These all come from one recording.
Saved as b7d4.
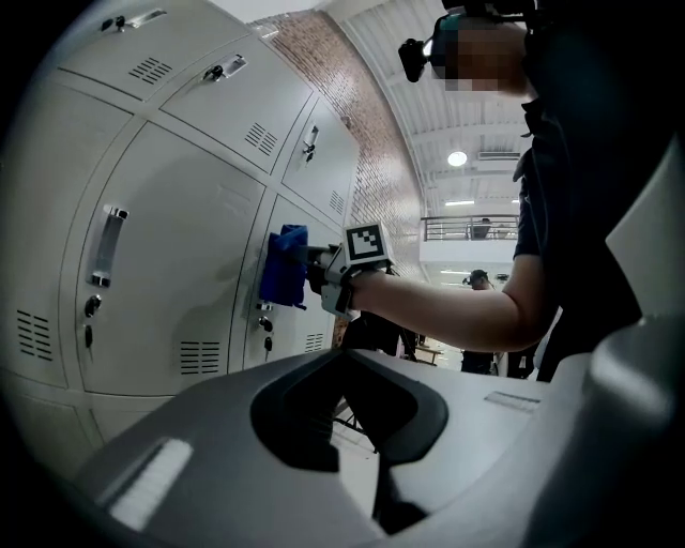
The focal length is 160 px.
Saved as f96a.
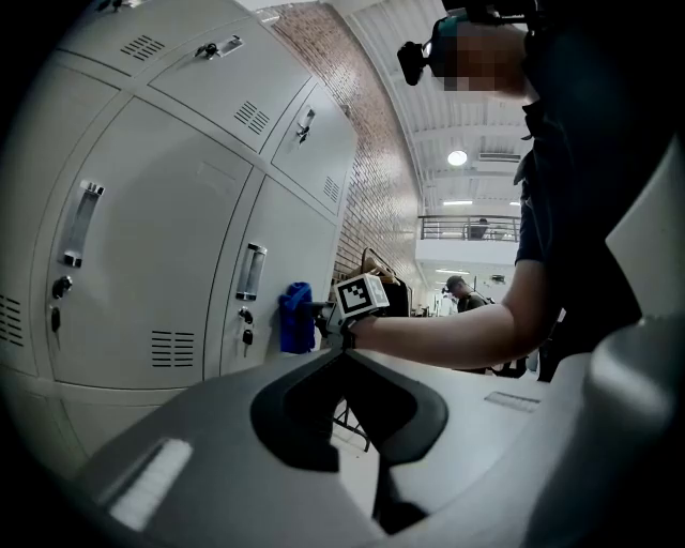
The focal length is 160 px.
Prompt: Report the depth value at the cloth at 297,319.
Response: 0.347 metres

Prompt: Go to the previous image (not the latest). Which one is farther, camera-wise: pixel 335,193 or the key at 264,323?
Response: Pixel 335,193

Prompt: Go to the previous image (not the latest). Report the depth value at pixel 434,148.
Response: 3.222 metres

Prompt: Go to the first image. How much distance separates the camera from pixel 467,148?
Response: 2.865 metres

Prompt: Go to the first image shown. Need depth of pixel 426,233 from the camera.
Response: 4.311 metres

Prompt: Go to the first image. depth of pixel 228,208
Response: 0.242 metres

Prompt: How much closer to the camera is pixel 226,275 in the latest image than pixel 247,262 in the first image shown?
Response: 0.038 metres

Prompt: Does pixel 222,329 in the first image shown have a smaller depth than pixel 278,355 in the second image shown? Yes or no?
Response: Yes

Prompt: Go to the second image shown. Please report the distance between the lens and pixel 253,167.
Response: 0.258 metres

